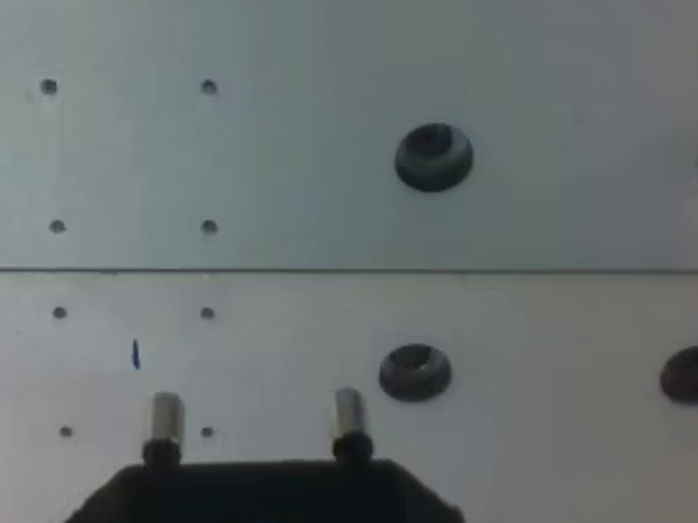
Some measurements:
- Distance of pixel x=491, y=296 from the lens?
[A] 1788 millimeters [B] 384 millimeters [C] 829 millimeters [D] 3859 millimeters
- B
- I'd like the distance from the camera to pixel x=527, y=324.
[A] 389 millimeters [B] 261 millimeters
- A
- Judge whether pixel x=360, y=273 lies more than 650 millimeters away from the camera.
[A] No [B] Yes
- A
